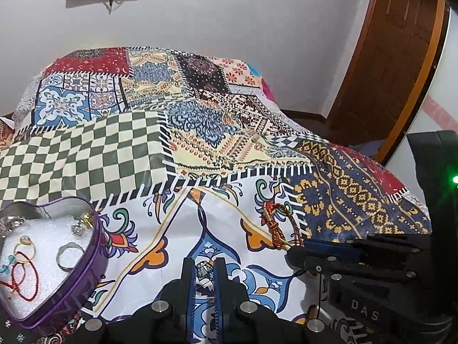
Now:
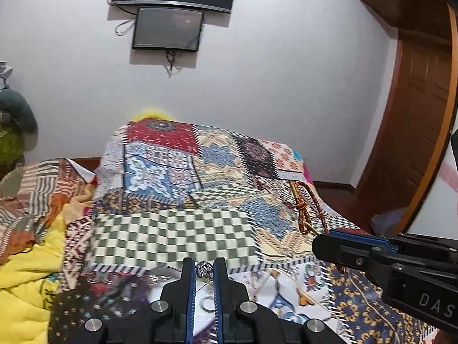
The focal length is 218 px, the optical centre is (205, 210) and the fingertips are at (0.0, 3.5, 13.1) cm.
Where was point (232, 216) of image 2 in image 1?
[134, 118]
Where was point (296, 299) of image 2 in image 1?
[241, 239]
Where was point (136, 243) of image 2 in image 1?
[8, 180]
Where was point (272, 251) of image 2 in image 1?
[195, 161]
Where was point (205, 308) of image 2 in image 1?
[63, 267]
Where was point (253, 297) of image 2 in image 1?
[160, 240]
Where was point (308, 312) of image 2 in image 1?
[266, 261]
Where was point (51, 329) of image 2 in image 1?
out of view
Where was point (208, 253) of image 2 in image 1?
[91, 173]
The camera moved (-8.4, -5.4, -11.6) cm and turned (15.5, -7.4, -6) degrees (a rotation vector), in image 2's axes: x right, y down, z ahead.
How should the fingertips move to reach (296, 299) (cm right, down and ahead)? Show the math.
Match in image 1: (241, 239)
Lens distortion: too large to triangulate
Depth by eye ≈ 27.4 cm
Right of the camera ≈ 13.0 cm
Down from the camera ≈ 12.7 cm
Offset = (right, down, depth) - fingertips = (13.0, 12.7, 27.4) - (0.0, 3.5, 13.1) = (13.0, 9.2, 14.3) cm
Is that point where the fingertips would close? no
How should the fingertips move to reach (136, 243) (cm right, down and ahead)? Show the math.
Match in image 1: (8, 180)
Lens distortion: too large to triangulate
Depth by eye ≈ 30.1 cm
Right of the camera ≈ -10.0 cm
Down from the camera ≈ 4.8 cm
Offset = (right, down, depth) - fingertips = (-10.0, 4.8, 30.1) - (0.0, 3.5, 13.1) = (-10.0, 1.3, 17.0) cm
Is that point where the fingertips would close? no
